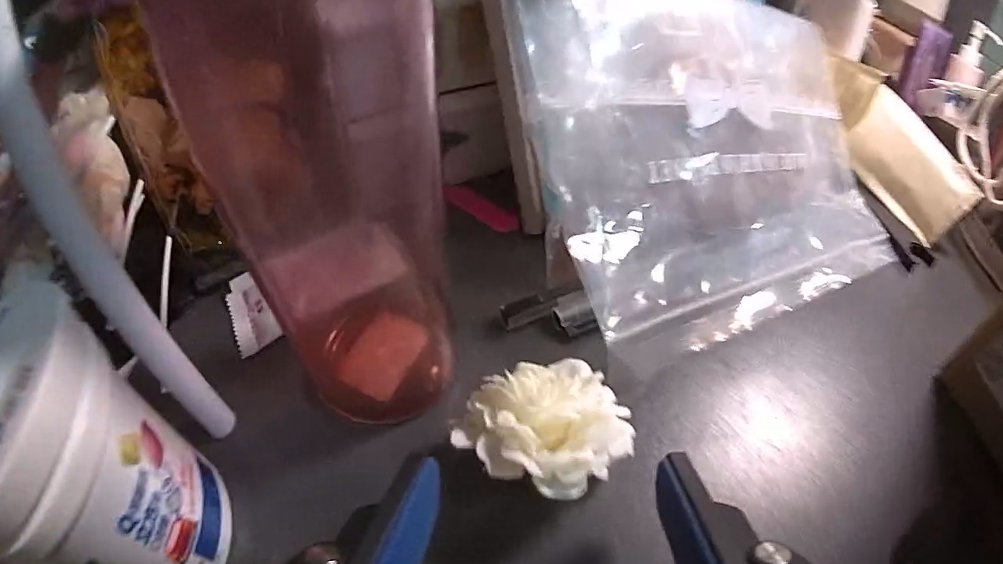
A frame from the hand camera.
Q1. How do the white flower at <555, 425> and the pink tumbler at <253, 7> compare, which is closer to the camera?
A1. The pink tumbler.

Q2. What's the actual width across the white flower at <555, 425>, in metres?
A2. 0.042 m.

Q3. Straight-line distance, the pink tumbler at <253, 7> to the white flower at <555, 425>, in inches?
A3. 4.6 in.

